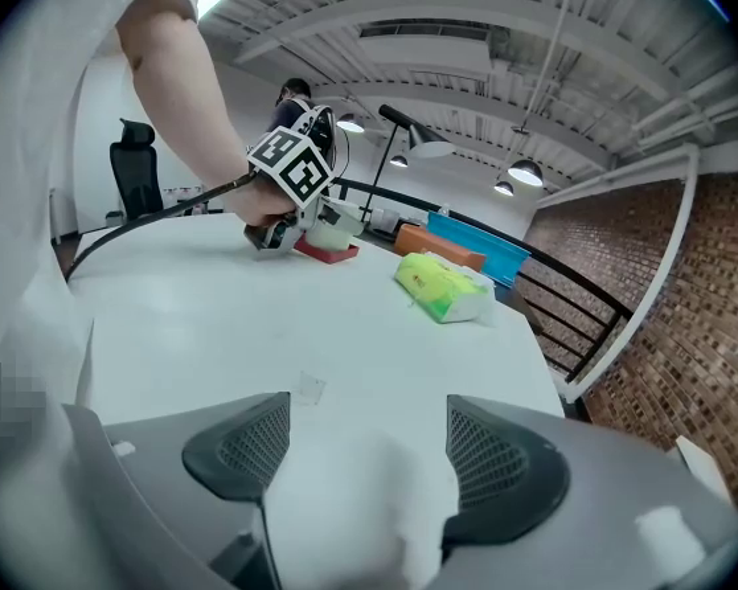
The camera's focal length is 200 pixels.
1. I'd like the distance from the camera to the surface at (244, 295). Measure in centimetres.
approximately 19.9 centimetres
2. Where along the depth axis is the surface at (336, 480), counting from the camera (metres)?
approximately 0.083 metres
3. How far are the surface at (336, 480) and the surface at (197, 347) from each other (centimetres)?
approximately 13.8 centimetres
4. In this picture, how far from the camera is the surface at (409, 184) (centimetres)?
approximately 549.3 centimetres
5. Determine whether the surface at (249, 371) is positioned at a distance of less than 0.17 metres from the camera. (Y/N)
Y
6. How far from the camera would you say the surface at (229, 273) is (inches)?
approximately 9.0 inches
